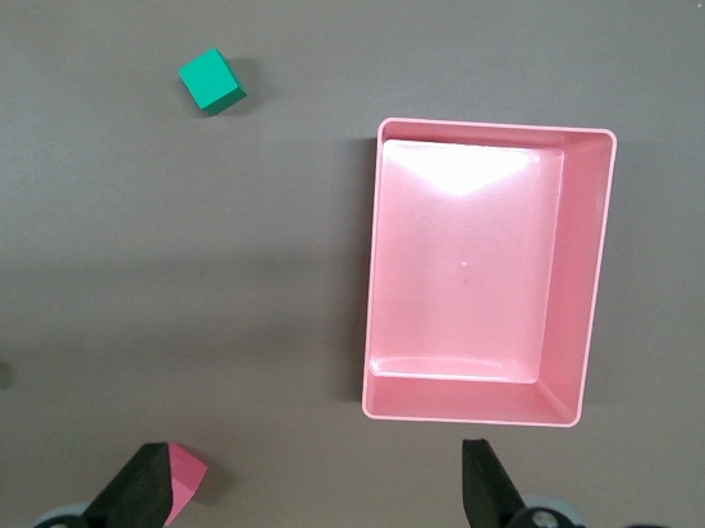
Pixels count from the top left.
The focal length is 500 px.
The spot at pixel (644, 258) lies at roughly 61.5cm from the camera.
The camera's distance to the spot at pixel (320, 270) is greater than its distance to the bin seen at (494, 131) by 9.3cm.
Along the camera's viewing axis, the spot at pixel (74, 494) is 67.2cm out.
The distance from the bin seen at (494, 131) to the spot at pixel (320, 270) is 25.9cm.
